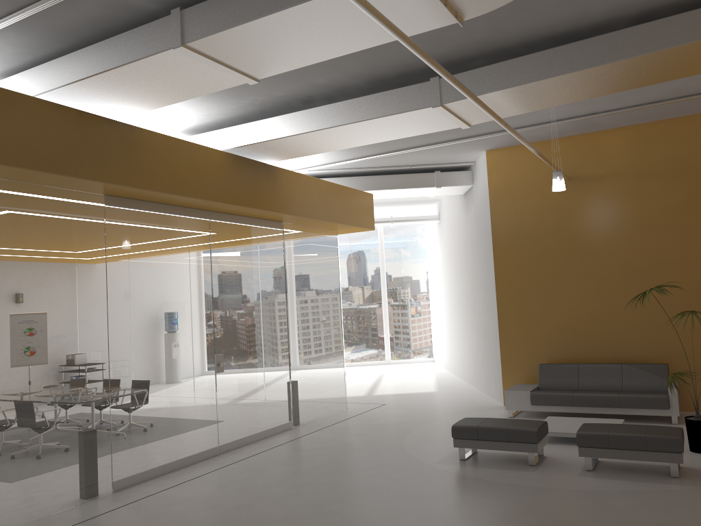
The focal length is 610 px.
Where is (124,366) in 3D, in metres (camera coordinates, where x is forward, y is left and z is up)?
(6.90, 2.56, -1.17)

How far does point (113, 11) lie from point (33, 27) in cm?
80

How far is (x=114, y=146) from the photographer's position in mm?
6399

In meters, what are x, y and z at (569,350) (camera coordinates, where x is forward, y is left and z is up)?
(10.04, -3.63, -1.44)

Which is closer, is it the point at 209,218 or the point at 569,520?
the point at 569,520

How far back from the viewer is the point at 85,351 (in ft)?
21.2

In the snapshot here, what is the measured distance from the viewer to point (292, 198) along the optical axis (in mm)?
9235

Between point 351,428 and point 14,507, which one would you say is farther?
point 351,428

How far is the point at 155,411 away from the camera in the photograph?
724 centimetres

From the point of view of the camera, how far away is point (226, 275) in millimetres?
8532

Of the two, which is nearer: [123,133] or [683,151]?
[123,133]

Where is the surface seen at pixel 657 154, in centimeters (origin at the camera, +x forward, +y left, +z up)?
(949, -480, 170)

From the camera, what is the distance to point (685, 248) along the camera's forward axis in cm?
927

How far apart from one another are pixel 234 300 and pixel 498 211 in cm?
494

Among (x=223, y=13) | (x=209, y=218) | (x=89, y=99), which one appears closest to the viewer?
(x=223, y=13)

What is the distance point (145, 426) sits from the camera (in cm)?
708

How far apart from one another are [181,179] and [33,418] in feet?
9.93

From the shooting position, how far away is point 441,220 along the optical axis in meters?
15.9

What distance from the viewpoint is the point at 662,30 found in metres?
5.58

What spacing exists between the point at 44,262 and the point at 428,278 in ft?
45.3

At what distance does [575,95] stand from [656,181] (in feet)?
12.2

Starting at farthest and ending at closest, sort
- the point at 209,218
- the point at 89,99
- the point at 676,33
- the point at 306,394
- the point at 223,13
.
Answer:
the point at 306,394, the point at 209,218, the point at 89,99, the point at 676,33, the point at 223,13

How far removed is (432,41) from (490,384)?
7.22 metres
